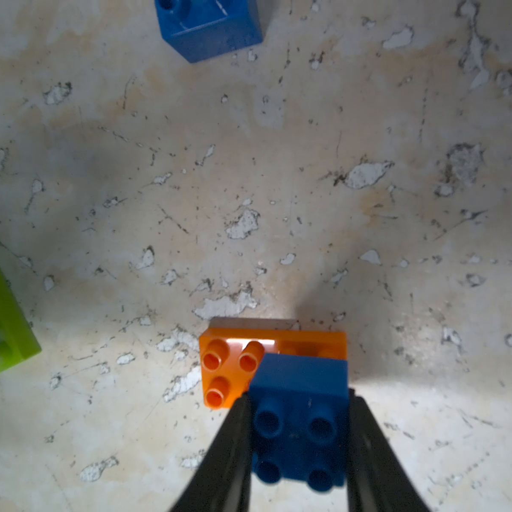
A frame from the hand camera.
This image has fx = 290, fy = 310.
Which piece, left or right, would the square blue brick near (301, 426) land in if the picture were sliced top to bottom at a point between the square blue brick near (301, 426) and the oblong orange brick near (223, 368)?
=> Right.
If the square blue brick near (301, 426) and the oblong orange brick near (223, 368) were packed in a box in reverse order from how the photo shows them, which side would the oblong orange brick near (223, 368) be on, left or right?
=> Right.
